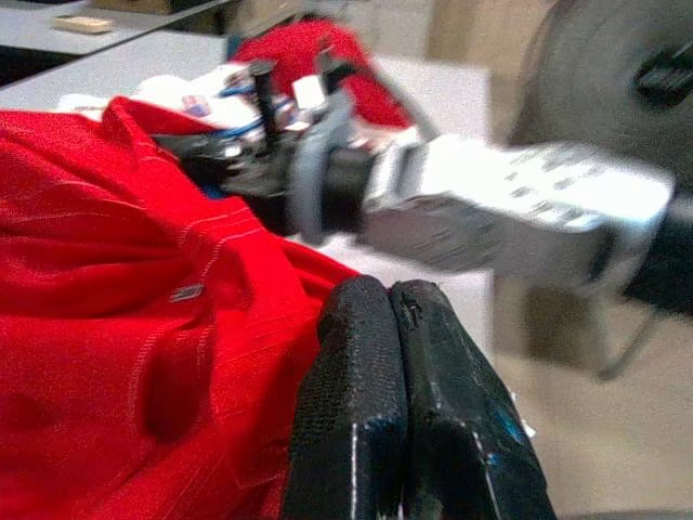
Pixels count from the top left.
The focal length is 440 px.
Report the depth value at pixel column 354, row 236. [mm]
Depth: 211 mm.

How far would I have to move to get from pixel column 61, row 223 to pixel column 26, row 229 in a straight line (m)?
~0.010 m

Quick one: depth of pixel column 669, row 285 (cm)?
Pixel column 669, row 285 sits about 17.8 cm away.

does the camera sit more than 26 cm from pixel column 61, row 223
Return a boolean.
False

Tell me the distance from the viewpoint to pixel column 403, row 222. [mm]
Its depth is about 195 mm.

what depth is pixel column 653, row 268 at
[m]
Close to 0.176 m.

